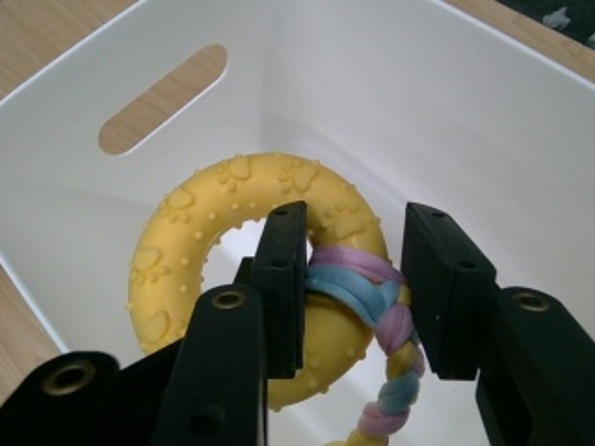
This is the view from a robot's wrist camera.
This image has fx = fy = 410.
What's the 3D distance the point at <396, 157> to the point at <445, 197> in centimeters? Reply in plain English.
It's about 4.0 centimeters.
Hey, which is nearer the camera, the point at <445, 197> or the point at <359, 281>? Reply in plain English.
The point at <359, 281> is closer to the camera.
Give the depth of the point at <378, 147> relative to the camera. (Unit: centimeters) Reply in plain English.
About 26.3 centimeters.
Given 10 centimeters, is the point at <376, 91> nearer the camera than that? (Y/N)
N.
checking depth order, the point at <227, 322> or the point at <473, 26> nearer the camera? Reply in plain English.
Looks like the point at <227, 322>.
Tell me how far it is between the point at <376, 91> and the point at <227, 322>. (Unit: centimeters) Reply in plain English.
Somewhere around 19.1 centimeters.
